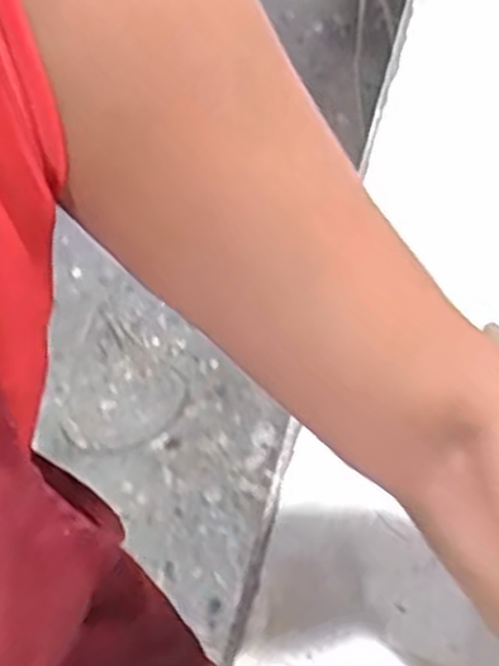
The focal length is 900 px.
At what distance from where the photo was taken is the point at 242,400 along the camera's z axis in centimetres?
157.5

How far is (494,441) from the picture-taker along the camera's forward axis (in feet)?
1.088

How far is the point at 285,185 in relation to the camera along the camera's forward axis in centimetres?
26.2

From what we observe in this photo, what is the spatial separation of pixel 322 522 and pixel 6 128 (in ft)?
1.059

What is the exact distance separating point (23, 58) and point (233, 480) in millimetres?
1321

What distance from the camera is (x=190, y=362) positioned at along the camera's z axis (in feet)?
5.372

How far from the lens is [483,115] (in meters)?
1.353

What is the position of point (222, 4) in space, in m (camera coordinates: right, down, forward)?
(-0.006, -0.082, 0.226)

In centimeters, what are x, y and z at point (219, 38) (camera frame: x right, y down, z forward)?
(-0.7, -7.4, 22.8)

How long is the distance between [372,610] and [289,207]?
0.269 m

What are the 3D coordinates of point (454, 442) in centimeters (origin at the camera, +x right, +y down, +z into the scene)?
(7.7, 4.1, 33.1)

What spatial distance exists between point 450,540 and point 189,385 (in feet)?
4.170

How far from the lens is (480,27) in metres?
1.236

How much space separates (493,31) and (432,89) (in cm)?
20.5

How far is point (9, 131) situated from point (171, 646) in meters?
0.405

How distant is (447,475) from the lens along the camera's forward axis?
0.336m

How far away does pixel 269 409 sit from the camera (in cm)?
156.1

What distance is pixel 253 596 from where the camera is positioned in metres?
0.461
